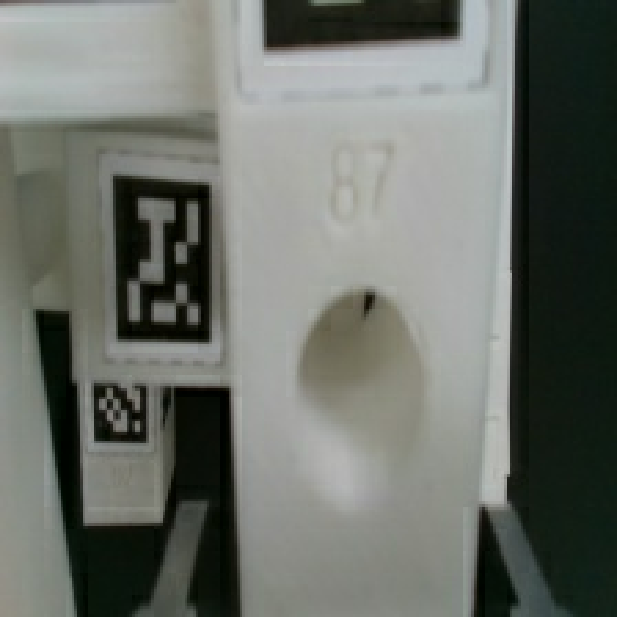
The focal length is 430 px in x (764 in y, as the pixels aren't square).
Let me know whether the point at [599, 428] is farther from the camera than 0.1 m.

Yes.

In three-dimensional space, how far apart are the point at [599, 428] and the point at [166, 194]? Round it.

About 0.22 m.

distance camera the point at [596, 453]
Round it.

About 0.22 m.

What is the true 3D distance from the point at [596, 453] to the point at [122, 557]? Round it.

About 0.24 m.

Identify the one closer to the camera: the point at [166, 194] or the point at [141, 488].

The point at [166, 194].

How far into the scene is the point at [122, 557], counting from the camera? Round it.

About 0.21 m.

